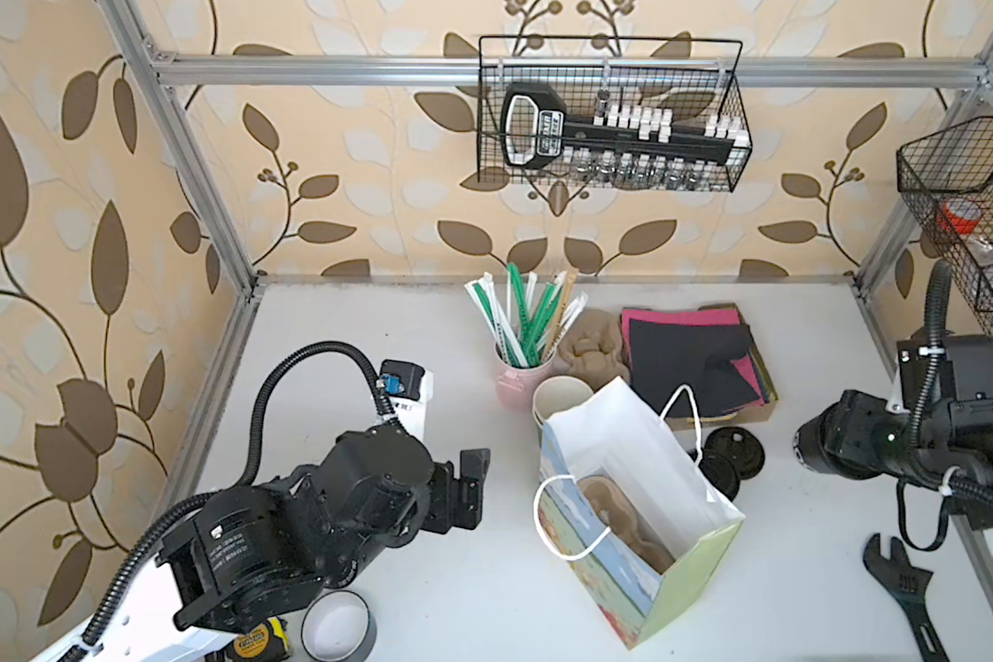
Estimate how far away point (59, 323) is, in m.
0.78
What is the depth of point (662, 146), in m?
0.84
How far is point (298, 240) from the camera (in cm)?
120.5
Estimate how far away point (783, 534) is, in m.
0.93
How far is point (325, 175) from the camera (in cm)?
109.4
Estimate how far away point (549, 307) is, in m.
0.97
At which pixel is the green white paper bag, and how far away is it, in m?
(643, 522), 0.876 m
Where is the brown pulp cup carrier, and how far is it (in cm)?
(616, 509), 90.5 cm
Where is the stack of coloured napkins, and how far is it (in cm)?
(683, 362), 101.9 cm
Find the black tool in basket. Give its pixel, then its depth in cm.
(535, 128), 85.7 cm
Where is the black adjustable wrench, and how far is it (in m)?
(909, 583), 0.858 m
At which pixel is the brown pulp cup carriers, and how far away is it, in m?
(593, 354), 1.048 m
